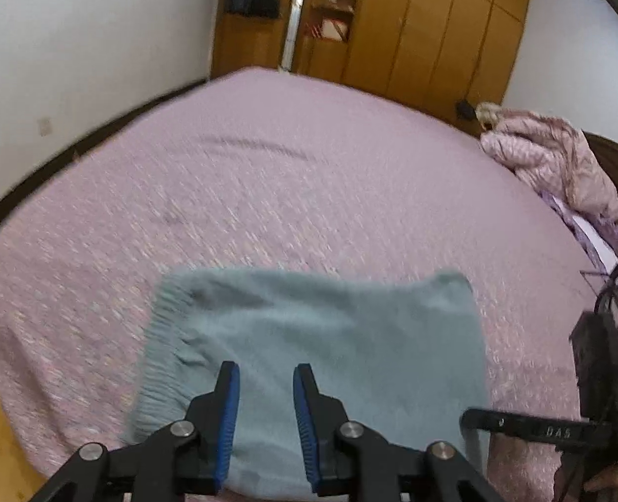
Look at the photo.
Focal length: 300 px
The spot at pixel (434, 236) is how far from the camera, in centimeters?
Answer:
45.2cm
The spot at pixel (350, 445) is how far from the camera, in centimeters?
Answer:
6.8cm
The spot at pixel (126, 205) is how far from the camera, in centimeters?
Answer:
32.9cm
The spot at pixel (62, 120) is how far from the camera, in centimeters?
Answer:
114.5cm
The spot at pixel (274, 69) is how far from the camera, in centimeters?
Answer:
298.5cm
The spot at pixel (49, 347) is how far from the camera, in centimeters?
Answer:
17.7cm
